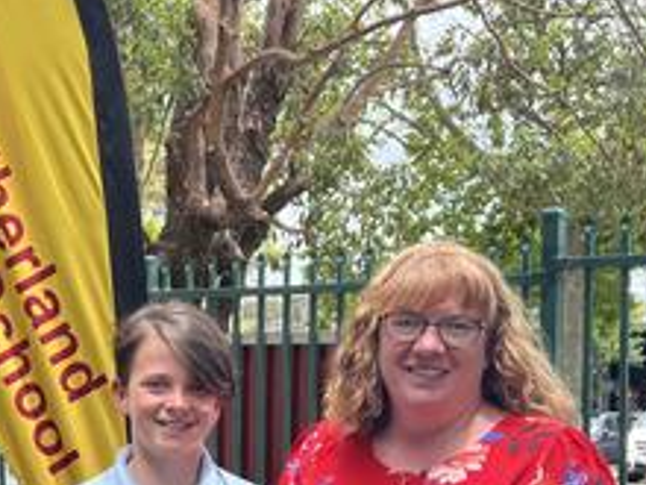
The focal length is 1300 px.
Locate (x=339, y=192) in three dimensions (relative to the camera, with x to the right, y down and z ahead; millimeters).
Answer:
(165, -578, 15289)

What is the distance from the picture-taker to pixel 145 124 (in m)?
11.2

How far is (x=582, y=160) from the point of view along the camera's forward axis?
12.2m

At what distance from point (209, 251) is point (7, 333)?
726 cm

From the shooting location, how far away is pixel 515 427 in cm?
228

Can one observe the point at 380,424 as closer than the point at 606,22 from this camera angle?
Yes

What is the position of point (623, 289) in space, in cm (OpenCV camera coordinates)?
(111, 18, 507)

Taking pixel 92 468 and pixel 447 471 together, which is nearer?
pixel 447 471

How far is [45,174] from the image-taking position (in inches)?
182

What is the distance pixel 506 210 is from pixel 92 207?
360 inches

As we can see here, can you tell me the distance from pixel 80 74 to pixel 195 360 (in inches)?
101

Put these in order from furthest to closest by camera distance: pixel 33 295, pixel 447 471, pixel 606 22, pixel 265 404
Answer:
pixel 606 22 → pixel 265 404 → pixel 33 295 → pixel 447 471

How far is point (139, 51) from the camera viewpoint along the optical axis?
33.6ft

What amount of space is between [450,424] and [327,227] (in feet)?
42.9

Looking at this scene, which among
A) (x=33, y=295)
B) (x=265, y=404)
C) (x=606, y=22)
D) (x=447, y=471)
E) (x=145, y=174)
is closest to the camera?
(x=447, y=471)

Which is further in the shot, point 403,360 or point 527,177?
point 527,177

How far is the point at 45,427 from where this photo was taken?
4.66 m

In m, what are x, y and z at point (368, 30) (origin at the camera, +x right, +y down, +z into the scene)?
(0.35, -1.70, 10.64)

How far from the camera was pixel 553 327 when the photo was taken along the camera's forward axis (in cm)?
514

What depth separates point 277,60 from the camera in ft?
36.3

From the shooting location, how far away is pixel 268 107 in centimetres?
1208

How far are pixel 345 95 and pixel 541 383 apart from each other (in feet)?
38.1

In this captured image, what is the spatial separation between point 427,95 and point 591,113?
2244mm
